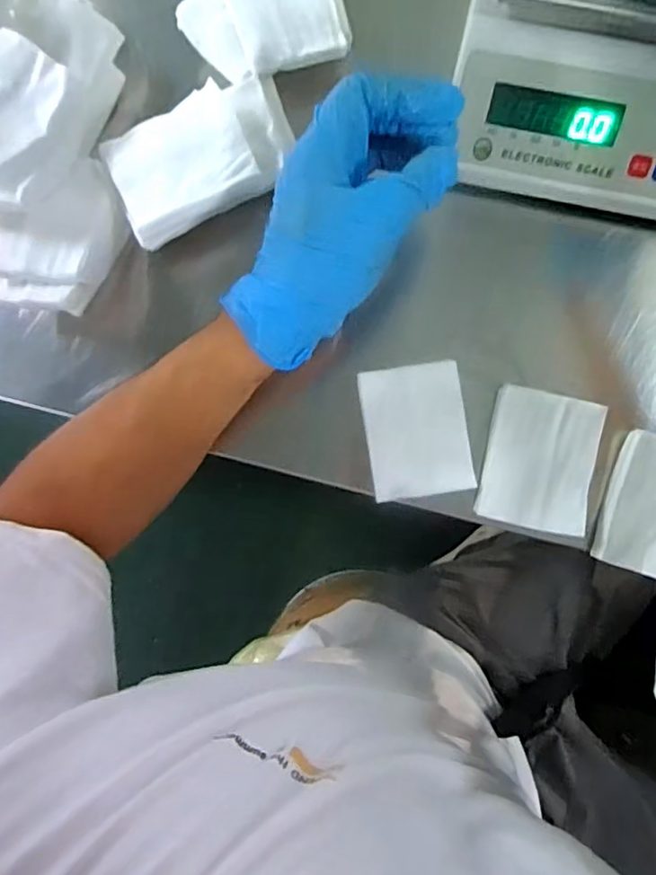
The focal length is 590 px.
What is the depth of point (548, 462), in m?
0.399
